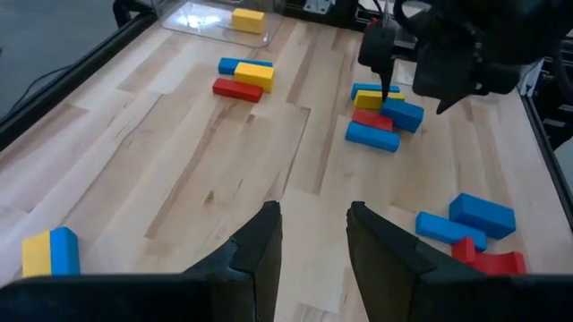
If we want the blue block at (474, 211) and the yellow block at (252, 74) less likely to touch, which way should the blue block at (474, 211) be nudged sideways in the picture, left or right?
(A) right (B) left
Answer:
A
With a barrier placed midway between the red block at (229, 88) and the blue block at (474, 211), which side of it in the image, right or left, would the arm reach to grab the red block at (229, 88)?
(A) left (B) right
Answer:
A
